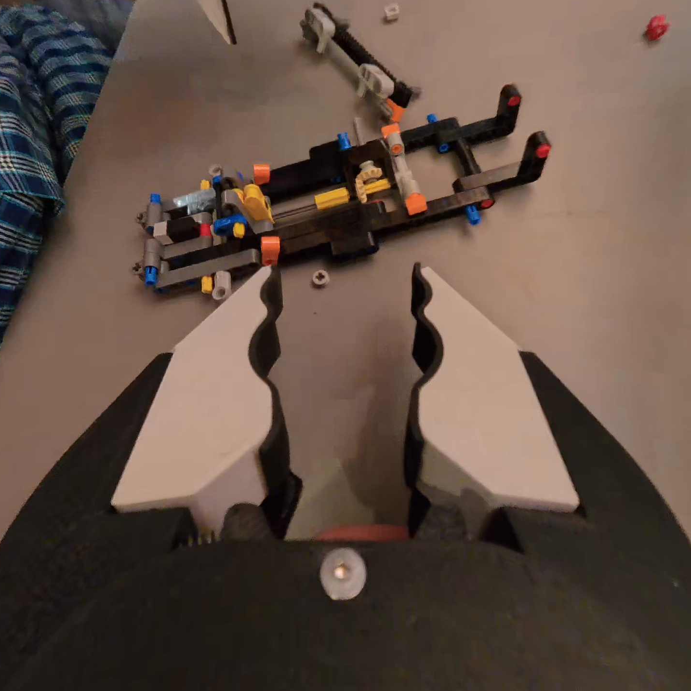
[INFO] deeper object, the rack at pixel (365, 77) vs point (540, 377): the rack at pixel (365, 77)
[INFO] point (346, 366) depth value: 171 millimetres
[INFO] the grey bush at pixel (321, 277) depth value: 185 millimetres
